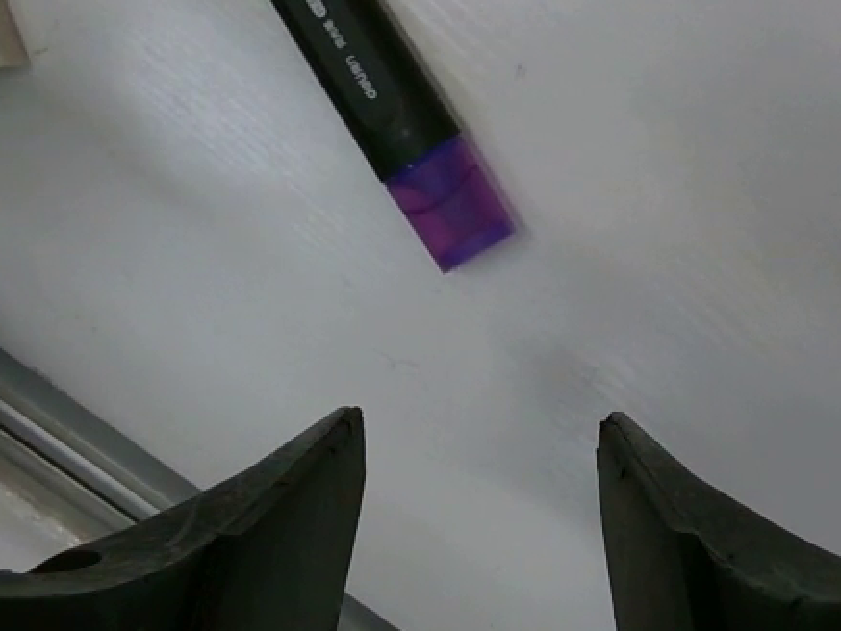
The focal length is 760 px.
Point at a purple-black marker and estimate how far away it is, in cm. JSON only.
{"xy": [395, 112], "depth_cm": 20.6}
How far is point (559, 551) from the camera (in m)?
0.27
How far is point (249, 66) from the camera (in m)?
0.22
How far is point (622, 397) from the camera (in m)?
0.24
